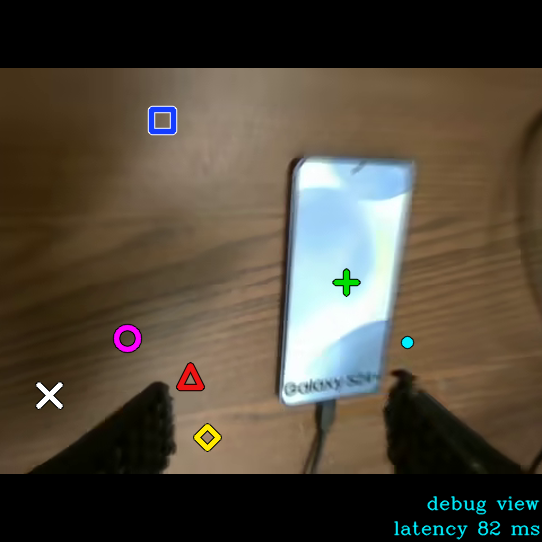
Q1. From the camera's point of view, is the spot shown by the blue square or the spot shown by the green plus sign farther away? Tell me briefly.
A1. The spot shown by the green plus sign.

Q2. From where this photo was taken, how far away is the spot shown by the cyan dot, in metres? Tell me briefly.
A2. Roughly 0.266 meters from the viewpoint.

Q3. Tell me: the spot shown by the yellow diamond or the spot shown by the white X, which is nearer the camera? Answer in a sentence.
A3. The spot shown by the white X is the nearer one.

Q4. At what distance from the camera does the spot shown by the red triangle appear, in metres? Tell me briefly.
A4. Approximately 0.220 meters.

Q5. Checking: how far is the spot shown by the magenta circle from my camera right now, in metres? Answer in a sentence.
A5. That's 0.200 meters.

